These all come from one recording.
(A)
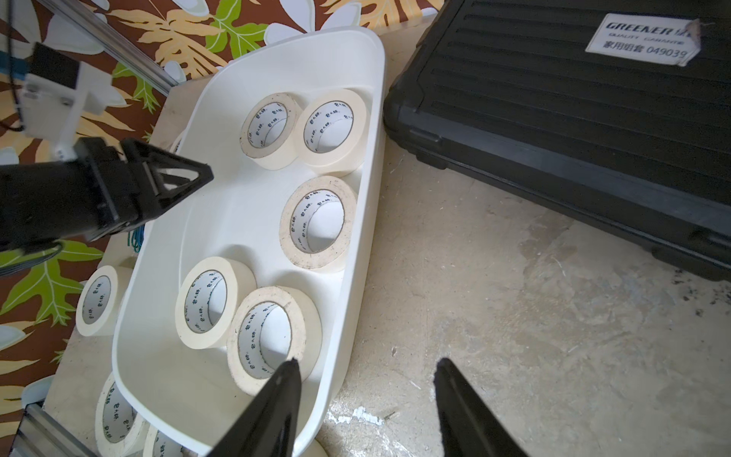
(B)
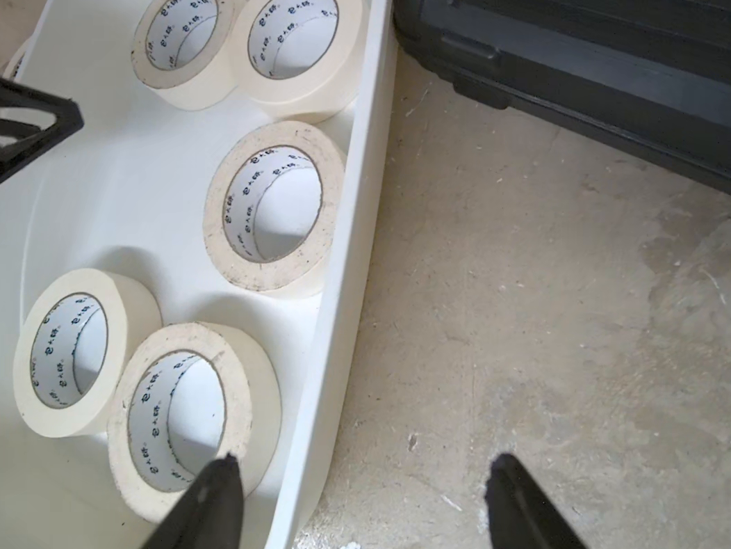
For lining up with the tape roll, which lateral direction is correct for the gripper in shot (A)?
left
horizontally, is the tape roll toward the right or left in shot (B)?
left
